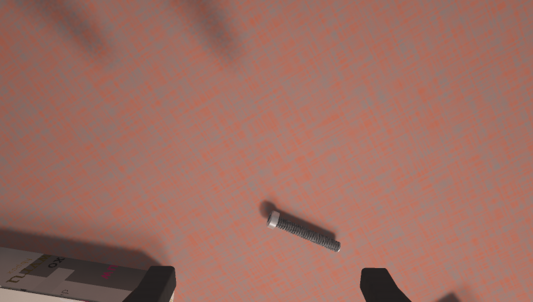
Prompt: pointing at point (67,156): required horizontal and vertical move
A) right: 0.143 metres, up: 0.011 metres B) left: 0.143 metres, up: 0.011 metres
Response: B

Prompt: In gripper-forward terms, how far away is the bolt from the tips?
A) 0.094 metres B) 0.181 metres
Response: A

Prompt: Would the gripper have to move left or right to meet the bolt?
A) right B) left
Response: A

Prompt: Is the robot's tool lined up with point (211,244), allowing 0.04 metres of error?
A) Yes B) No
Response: B

